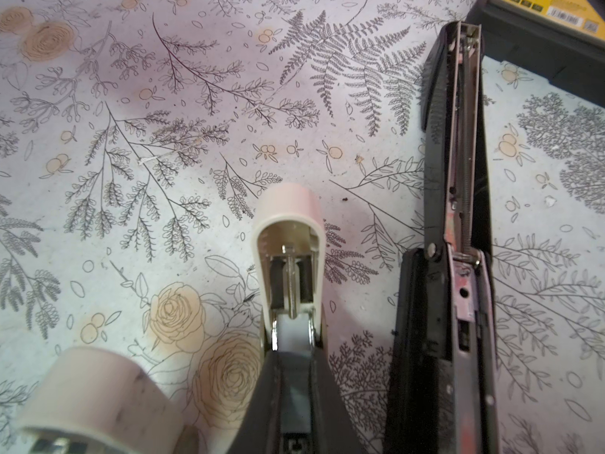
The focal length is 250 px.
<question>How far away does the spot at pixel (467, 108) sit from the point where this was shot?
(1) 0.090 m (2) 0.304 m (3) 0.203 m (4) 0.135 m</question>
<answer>(4) 0.135 m</answer>
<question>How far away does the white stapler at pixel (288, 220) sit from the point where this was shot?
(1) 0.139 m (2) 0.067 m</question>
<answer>(2) 0.067 m</answer>
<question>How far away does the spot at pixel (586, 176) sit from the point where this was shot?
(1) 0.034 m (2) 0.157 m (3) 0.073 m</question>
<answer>(2) 0.157 m</answer>
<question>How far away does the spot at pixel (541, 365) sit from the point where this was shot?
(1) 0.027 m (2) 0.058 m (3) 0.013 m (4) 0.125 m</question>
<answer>(4) 0.125 m</answer>
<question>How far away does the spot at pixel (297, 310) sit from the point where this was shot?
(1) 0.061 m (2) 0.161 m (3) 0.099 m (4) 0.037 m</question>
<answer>(3) 0.099 m</answer>
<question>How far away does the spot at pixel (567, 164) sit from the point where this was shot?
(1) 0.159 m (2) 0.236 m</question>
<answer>(1) 0.159 m</answer>
